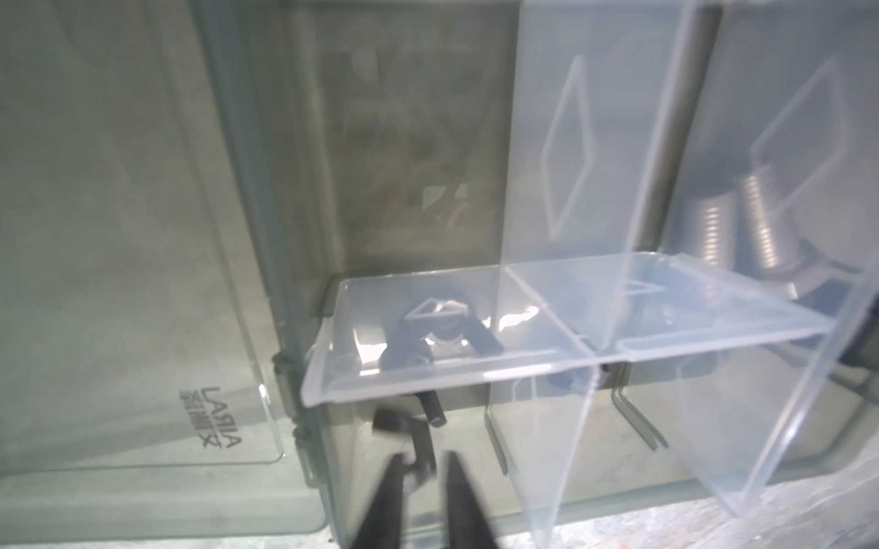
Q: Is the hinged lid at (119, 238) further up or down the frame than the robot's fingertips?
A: up
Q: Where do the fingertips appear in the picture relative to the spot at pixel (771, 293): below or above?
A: below
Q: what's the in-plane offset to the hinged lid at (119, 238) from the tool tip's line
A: left by 0.095 meters; up by 0.059 meters
